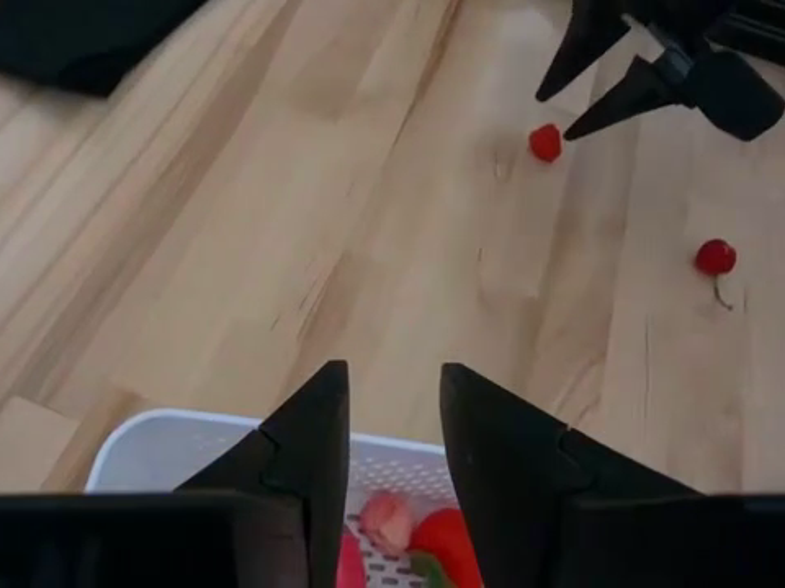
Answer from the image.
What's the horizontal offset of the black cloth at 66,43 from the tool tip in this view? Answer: It comes to 219 mm left.
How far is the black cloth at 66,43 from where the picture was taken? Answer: The depth is 387 mm.
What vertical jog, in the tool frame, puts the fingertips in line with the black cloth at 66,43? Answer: A correction of 101 mm up.
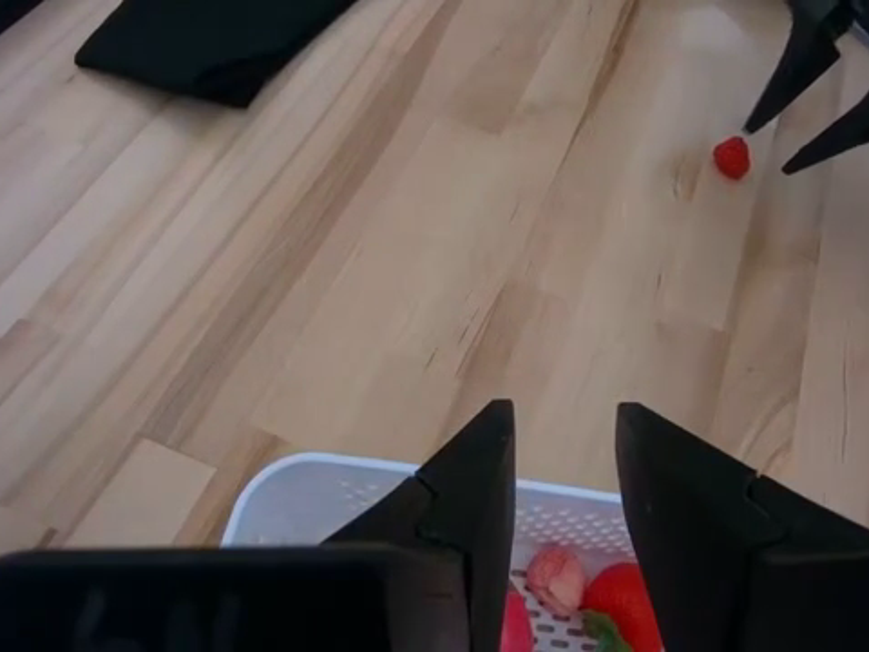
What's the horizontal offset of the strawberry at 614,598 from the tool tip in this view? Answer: It comes to 33 mm right.
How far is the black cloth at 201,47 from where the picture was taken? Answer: The depth is 387 mm.
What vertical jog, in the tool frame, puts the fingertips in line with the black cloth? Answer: A correction of 101 mm up.
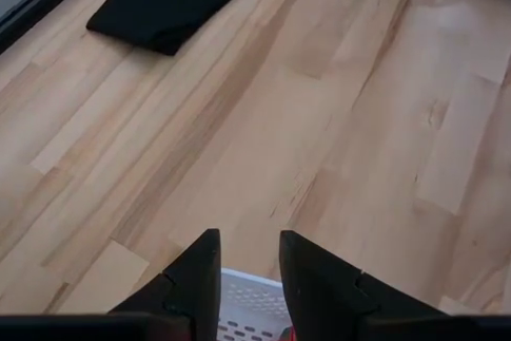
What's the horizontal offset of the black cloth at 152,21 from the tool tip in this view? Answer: It comes to 90 mm left.
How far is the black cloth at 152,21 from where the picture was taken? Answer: The depth is 399 mm.
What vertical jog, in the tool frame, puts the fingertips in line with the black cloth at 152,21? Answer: A correction of 104 mm up.
